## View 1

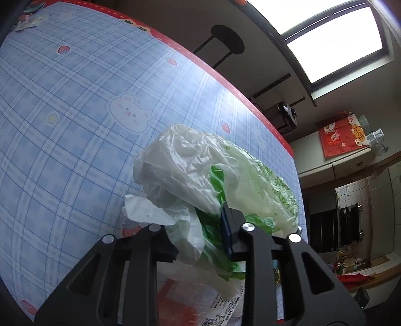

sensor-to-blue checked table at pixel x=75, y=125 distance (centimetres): 13.1
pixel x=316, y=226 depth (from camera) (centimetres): 235.0
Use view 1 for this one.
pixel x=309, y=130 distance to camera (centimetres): 155.2
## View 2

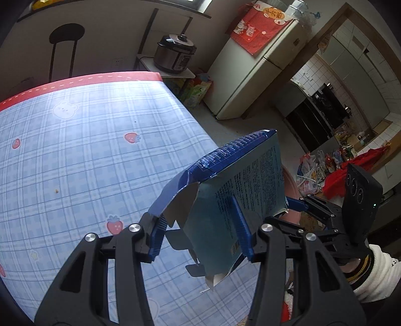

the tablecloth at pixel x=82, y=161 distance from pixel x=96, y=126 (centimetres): 7.4
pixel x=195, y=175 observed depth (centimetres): 10.9
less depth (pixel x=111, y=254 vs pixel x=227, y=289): pixel x=111, y=254
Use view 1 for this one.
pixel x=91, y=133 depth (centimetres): 14.4
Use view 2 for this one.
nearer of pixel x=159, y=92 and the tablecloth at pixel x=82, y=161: tablecloth at pixel x=82, y=161
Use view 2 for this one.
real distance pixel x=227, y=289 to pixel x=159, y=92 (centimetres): 43.9
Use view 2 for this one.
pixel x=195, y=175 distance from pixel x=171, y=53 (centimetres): 100.5
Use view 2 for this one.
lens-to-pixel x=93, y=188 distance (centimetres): 18.3
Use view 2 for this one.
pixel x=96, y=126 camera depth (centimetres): 22.9
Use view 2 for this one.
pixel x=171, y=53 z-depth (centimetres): 80.7
